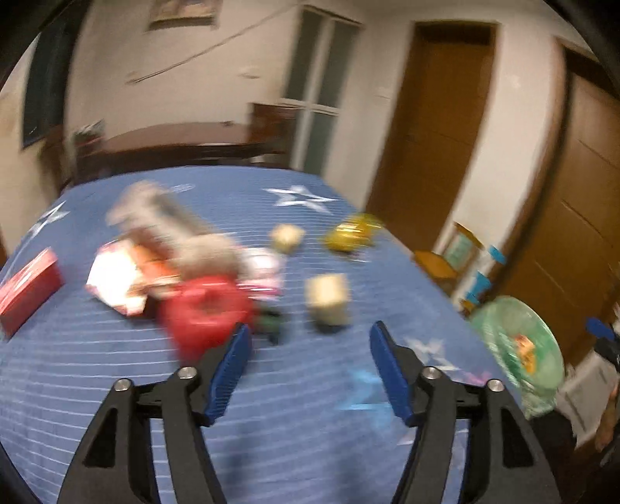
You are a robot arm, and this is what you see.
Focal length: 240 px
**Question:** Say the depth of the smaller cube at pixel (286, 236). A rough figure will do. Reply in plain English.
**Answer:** 37 centimetres, roughly.

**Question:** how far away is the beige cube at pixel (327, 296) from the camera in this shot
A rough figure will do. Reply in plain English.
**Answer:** I'd say 26 centimetres.

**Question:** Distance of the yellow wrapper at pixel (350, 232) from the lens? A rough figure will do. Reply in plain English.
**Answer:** I'd say 42 centimetres.

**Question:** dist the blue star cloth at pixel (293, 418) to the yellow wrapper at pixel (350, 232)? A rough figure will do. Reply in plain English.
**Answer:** About 32 centimetres apart.

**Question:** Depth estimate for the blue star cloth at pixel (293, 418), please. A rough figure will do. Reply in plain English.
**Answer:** Approximately 19 centimetres.

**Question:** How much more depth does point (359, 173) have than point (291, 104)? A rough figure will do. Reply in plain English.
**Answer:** Depth difference is 37 centimetres.

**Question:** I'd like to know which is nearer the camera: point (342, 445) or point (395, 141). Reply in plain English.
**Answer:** That would be point (342, 445).

